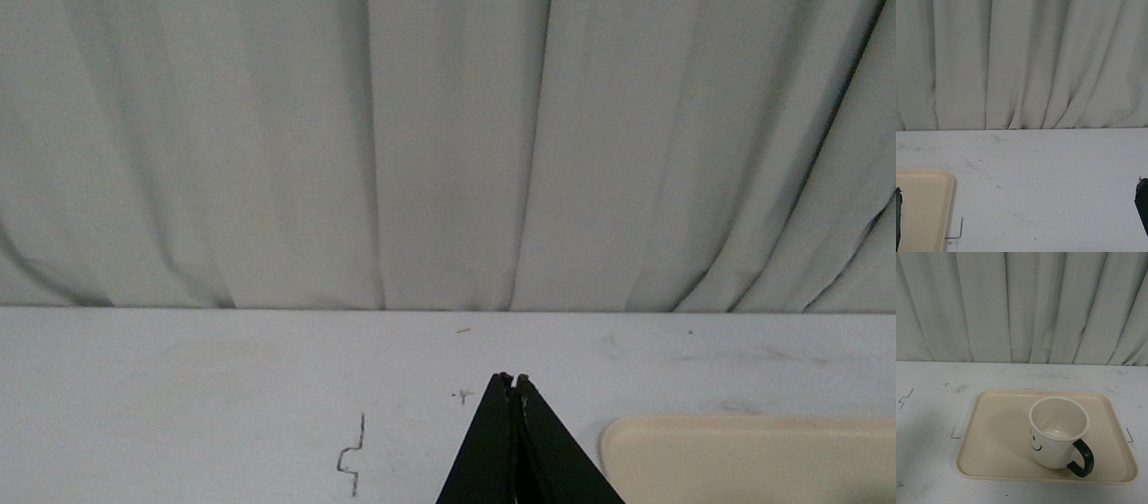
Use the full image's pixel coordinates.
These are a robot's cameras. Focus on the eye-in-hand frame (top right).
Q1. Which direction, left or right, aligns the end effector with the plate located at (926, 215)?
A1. left

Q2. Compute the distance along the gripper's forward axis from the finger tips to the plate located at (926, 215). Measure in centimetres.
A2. 22.8 centimetres

